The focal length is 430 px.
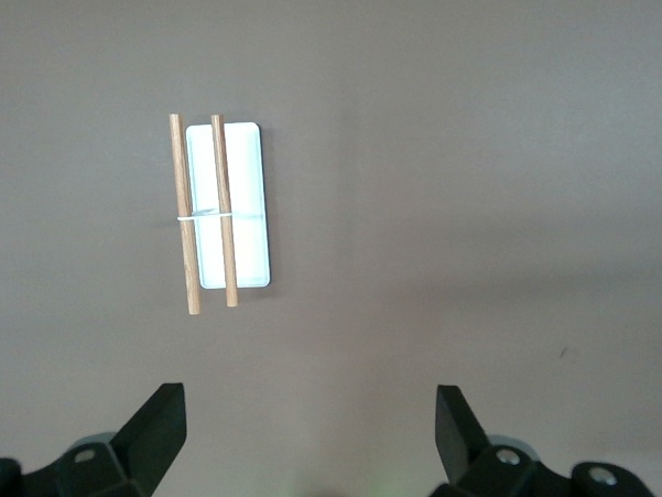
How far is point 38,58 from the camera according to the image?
61.8 centimetres

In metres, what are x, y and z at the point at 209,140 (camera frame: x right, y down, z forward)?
(-0.175, -0.156, 0.619)

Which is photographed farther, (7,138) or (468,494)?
(7,138)

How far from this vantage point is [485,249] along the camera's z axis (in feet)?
2.065

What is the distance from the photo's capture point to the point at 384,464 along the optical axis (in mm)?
688

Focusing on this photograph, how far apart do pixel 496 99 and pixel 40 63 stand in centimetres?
65.7

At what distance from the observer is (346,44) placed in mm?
596

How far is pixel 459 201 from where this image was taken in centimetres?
62.1

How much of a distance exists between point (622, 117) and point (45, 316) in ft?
3.008

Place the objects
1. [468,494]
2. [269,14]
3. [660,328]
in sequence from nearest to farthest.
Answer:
[468,494] → [269,14] → [660,328]

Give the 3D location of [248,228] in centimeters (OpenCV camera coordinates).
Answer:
(-12.3, -2.9, 63.7)

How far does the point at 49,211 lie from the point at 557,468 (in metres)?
0.895

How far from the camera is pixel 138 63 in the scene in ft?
2.011

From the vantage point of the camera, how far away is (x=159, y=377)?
683 millimetres

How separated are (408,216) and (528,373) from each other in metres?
0.309

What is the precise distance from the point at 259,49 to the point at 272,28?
34 mm

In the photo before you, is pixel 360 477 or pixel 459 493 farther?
pixel 360 477

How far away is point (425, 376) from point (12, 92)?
74.9 cm

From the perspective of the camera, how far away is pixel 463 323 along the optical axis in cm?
64.7

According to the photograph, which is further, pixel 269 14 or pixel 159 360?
pixel 159 360

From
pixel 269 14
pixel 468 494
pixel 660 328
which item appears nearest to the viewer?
pixel 468 494

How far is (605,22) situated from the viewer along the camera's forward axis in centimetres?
57.6

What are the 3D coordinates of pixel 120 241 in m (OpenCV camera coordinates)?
(-0.321, -0.010, 0.653)
